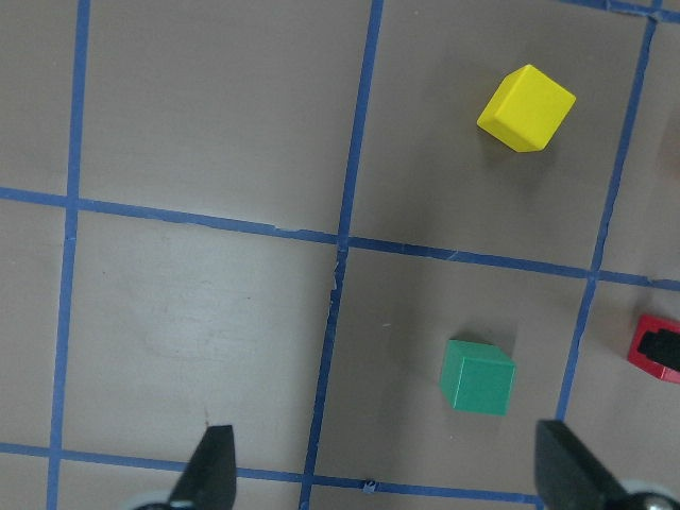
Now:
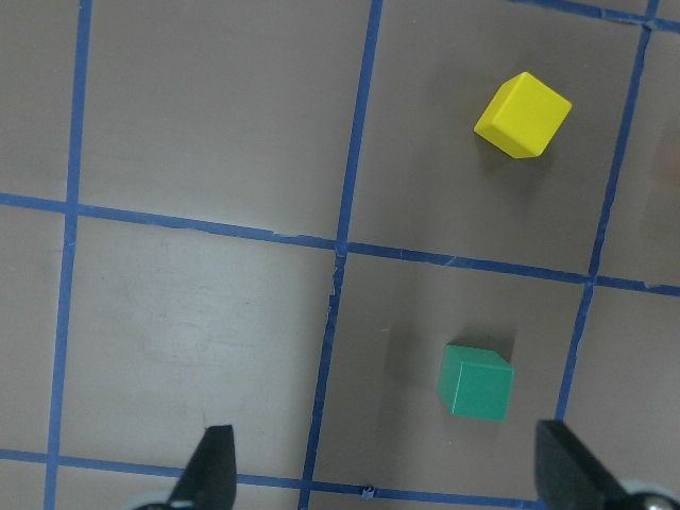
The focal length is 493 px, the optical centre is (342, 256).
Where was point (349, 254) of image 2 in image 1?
[350, 248]
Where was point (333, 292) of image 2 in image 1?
[334, 287]
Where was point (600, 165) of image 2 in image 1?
[604, 158]
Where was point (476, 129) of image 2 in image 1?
[479, 122]
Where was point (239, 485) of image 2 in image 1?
[240, 480]
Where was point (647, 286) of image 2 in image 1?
[650, 281]
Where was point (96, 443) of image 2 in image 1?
[98, 437]
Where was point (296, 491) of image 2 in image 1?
[298, 485]
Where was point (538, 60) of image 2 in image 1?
[542, 52]
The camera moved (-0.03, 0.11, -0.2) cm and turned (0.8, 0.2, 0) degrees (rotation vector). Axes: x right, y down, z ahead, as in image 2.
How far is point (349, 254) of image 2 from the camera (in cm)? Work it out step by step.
Match in image 1: (350, 248)
Lens distortion: small
Without the rotation = (350, 248) rotated by (-0.8, -0.2, 0) degrees = (348, 255)
Shift in x = 348 − 349 = -1 px, too small to triangulate
Depth by eye ≈ 45.4 cm
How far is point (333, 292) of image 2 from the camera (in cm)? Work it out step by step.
Match in image 1: (334, 287)
Lens distortion: small
Without the rotation = (334, 287) rotated by (-0.8, -0.2, 0) degrees = (332, 294)
Shift in y = 294 − 292 = 2 px, too small to triangulate
Depth by eye ≈ 45.8 cm
